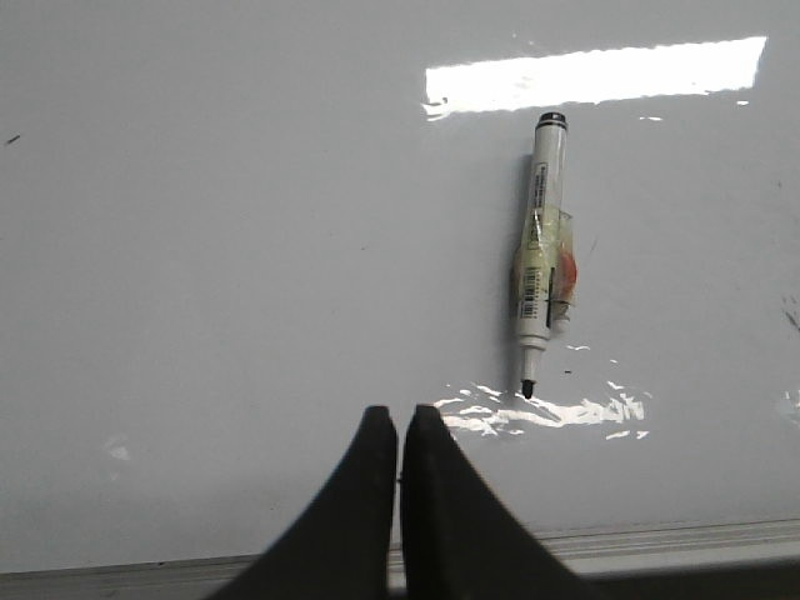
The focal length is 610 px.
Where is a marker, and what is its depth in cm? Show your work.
Pixel: (543, 215)
Edge pixels: (523, 395), (555, 113)
Size in pixels = √((555 − 523)² + (395 − 113)²) = 284 px
Actual size ≈ 13.5 cm
Distance from the camera = focal length × actual size ÷ size in pixels = 610 × 13.5 ÷ 284 = 29.0 cm
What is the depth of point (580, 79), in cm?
33.6
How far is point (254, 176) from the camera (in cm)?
31.3
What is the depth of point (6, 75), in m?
0.326
